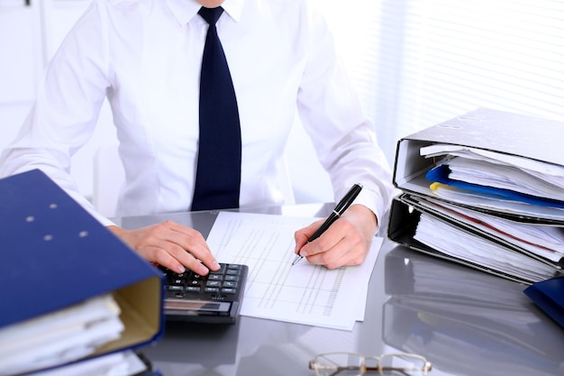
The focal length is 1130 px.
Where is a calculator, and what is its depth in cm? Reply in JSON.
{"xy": [205, 294], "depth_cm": 166.7}
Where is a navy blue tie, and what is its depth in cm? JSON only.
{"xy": [217, 127], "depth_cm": 215.4}
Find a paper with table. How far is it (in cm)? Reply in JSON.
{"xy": [285, 279], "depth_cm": 178.6}
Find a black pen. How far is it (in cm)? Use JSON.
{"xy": [333, 215], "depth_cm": 190.2}
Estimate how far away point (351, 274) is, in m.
1.820
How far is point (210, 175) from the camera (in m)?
2.167
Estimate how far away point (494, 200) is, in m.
1.803
